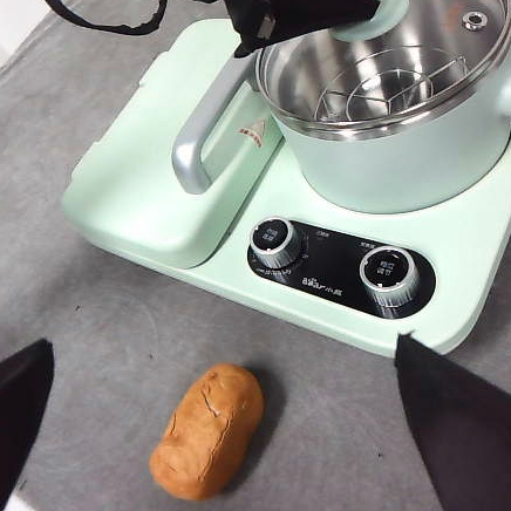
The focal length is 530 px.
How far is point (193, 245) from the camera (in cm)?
40.0
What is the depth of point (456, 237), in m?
0.337
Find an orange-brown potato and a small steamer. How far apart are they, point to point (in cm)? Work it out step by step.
Orange-brown potato: pixel (205, 429), depth ≈ 34.4 cm
Small steamer: pixel (390, 164), depth ≈ 32.2 cm
Offset across the image ≈ 20.4 cm
Depth offset = 34.4 - 32.2 = 2.2 cm
Straight-line distance = √(offset across the image² + depth offset²) = √(20.4² + 2.2²) = 20.5 cm
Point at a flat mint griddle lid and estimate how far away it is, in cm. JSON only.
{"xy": [157, 183], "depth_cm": 43.6}
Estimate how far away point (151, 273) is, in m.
0.504
